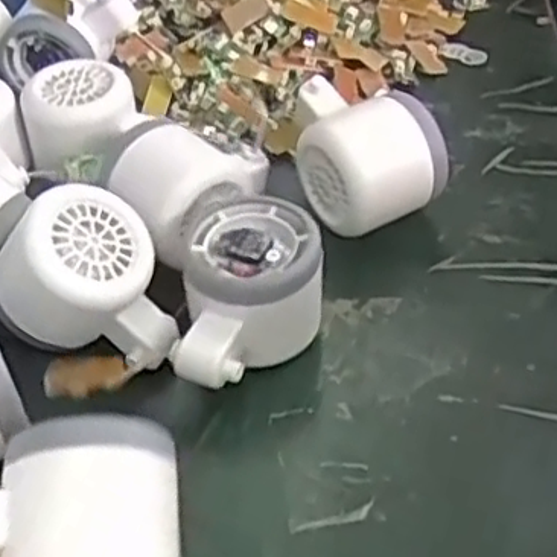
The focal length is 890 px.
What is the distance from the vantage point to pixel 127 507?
0.286m

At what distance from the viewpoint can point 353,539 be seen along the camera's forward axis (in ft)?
1.081

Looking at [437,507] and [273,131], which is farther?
[273,131]

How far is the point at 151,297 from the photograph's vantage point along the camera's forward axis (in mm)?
387

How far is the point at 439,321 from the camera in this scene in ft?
1.338

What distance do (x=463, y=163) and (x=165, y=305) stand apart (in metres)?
0.196

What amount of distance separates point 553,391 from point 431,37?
0.911ft

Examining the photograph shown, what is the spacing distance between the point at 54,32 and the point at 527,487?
34.9cm

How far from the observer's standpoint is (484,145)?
1.640 feet

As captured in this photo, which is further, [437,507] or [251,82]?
[251,82]

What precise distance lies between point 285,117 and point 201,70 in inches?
2.58

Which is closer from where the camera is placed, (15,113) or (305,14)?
(15,113)

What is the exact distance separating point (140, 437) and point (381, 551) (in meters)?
0.101

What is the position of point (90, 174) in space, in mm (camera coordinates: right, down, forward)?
(-96, -53, 451)

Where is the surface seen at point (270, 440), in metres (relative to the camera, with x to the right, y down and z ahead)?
(-0.004, 0.066, 0.361)

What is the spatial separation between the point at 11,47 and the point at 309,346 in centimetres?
26.1

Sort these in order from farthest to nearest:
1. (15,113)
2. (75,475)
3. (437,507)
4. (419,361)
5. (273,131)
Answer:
1. (273,131)
2. (15,113)
3. (419,361)
4. (437,507)
5. (75,475)

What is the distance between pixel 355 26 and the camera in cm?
55.2

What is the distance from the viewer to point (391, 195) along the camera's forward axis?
0.419 m

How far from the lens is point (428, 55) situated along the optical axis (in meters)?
0.557

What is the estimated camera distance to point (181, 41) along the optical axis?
55.6cm

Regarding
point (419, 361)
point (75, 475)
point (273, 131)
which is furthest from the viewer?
point (273, 131)

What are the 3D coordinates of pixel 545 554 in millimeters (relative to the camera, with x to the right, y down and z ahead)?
(95, 98, 318)
